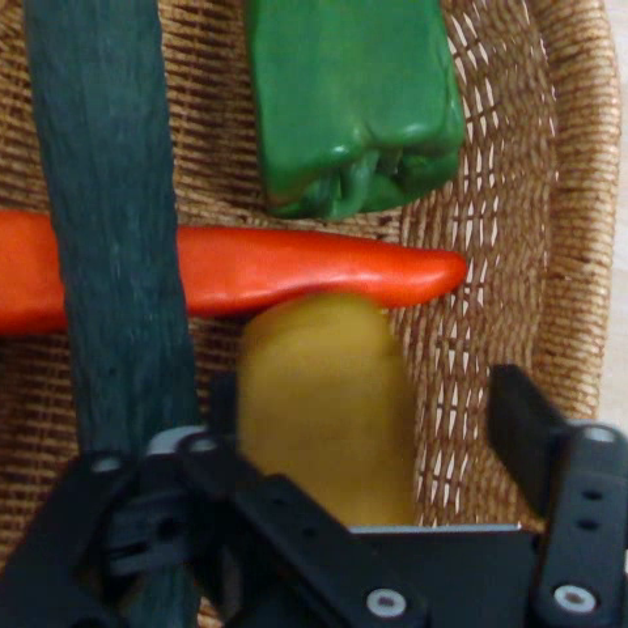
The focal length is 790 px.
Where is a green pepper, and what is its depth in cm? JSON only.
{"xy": [353, 97], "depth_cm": 22.6}
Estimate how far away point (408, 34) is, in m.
0.227
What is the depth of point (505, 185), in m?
0.258
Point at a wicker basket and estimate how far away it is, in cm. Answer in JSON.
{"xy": [550, 198], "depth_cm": 23.9}
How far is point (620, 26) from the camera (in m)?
0.309
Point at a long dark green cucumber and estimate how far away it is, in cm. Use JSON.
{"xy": [111, 262], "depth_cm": 21.4}
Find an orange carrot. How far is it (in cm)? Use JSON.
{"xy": [329, 270], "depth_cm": 26.0}
